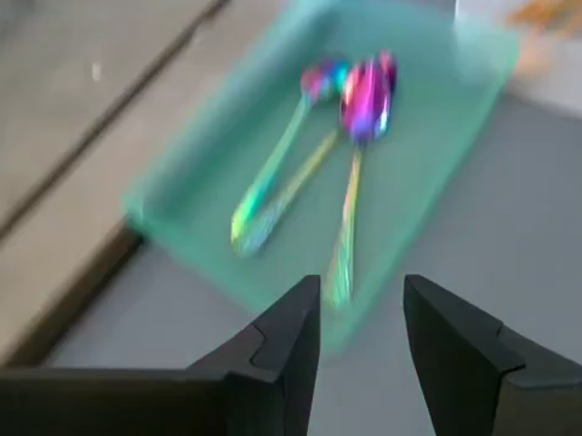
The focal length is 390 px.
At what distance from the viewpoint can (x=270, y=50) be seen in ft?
1.135

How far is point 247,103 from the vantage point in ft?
1.125

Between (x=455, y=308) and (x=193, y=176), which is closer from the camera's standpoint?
(x=455, y=308)

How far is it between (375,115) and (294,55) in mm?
104

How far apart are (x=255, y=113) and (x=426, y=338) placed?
29.8 centimetres

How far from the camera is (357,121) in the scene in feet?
1.052

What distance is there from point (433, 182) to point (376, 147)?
0.186ft

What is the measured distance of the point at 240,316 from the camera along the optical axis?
0.296m

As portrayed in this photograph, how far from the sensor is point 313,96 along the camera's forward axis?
345 mm

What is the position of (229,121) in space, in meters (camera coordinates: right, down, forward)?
(-0.050, -0.080, 0.334)

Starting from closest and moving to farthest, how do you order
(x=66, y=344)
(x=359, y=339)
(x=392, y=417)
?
(x=392, y=417)
(x=359, y=339)
(x=66, y=344)

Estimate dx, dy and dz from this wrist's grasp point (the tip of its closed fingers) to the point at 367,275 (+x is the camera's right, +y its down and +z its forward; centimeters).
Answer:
(3.7, 2.2, 17.3)

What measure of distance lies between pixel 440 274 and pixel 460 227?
3.9 cm

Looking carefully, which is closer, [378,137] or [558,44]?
[558,44]

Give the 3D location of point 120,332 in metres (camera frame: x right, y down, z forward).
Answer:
(-0.132, 0.090, 0.316)

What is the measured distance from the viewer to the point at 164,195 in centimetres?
30.5

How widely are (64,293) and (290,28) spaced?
0.298 m

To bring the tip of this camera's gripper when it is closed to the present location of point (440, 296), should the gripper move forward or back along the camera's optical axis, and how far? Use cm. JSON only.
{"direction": "back", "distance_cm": 2.1}

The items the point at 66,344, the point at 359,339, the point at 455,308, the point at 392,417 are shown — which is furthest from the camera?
the point at 66,344

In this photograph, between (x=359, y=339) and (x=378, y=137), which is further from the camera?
(x=378, y=137)

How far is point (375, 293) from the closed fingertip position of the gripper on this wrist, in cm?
17.4

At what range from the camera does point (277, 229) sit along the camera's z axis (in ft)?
1.035

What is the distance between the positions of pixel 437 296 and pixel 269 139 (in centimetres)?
28.4

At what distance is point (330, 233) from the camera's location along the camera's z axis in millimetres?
303

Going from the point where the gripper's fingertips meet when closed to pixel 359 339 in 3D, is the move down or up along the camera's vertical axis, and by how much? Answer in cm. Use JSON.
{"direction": "down", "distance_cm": 6.4}

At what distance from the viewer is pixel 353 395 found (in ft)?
0.833

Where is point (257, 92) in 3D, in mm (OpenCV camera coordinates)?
(-28, -110, 347)
